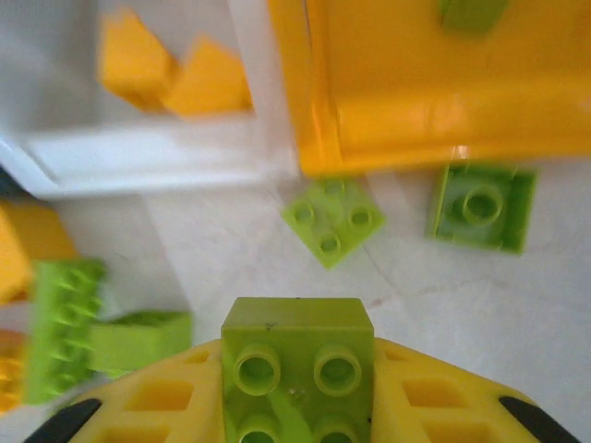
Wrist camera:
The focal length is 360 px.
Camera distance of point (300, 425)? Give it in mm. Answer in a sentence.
From the viewpoint of this photo, point (300, 425) is 76 mm away.
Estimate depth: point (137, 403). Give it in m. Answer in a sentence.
The range from the camera to point (137, 403) is 0.062 m.
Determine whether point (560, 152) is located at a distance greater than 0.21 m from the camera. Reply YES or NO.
NO
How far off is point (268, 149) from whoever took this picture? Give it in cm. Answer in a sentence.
From where the picture was taken, point (268, 149) is about 12.9 cm away.
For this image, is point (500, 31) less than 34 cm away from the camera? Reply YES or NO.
YES
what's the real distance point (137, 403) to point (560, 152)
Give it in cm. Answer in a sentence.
The direct distance between point (137, 403) and point (560, 152) works out to 14.0 cm.
